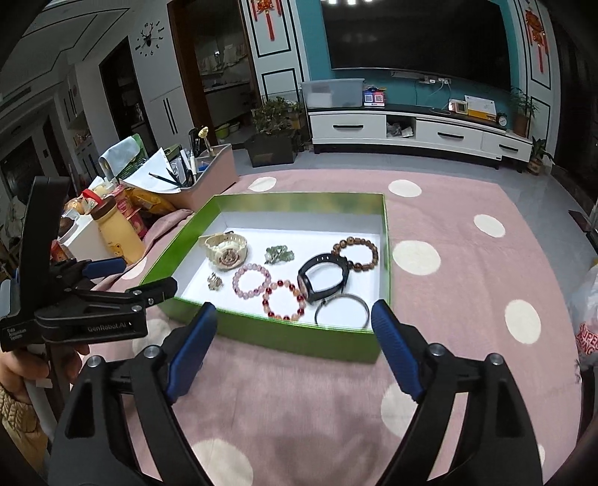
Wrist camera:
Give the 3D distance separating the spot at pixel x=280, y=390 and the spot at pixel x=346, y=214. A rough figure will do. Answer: About 10 inches
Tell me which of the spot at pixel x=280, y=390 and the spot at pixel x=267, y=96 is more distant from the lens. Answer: The spot at pixel x=267, y=96
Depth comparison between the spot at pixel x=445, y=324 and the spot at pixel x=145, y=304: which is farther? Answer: The spot at pixel x=445, y=324
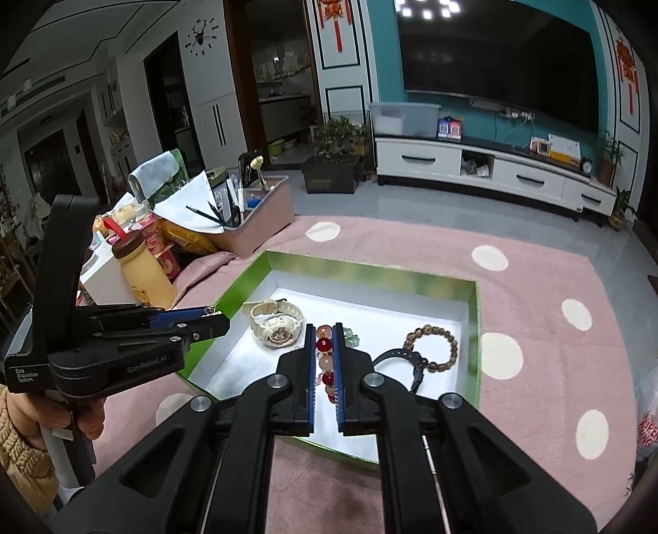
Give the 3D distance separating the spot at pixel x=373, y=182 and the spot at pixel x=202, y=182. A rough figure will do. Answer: About 63 inches
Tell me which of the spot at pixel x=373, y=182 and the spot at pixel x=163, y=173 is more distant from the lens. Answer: The spot at pixel x=373, y=182
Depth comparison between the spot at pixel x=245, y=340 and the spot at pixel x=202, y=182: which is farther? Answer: The spot at pixel x=202, y=182
